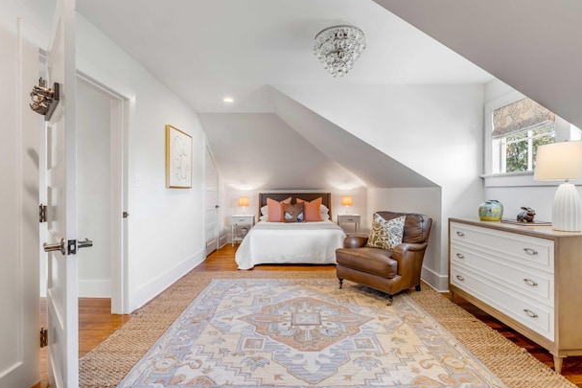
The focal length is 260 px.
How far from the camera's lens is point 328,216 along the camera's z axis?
574 cm

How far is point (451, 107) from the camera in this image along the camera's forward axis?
3.04 metres

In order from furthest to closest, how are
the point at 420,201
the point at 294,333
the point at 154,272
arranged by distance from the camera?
the point at 420,201
the point at 154,272
the point at 294,333

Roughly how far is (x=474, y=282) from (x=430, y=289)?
2.29 ft

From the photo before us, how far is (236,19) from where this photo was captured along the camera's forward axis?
192 centimetres

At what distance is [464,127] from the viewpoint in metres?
3.03

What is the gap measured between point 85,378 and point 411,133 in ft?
11.6

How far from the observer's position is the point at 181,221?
138 inches

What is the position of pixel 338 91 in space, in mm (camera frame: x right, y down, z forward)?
(581, -1237, 3126)

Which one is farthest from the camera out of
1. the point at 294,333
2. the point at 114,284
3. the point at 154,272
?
the point at 154,272

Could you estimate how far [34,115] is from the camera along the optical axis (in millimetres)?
1494

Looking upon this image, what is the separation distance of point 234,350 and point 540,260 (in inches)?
84.4

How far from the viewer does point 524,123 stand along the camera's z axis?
250 centimetres

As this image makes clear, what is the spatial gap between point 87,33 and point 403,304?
140 inches

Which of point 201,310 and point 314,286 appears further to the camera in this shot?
point 314,286

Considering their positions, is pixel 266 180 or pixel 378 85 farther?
pixel 266 180

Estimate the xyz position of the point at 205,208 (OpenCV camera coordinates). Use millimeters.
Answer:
(-1471, 250, 4478)

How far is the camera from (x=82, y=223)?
279 cm

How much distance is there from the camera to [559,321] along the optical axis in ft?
5.10

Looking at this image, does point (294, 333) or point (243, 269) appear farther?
point (243, 269)

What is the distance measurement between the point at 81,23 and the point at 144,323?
2.37m

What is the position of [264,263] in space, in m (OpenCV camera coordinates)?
(-0.41, 1.09, 4.02)

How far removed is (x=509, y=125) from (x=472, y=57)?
81.2 inches
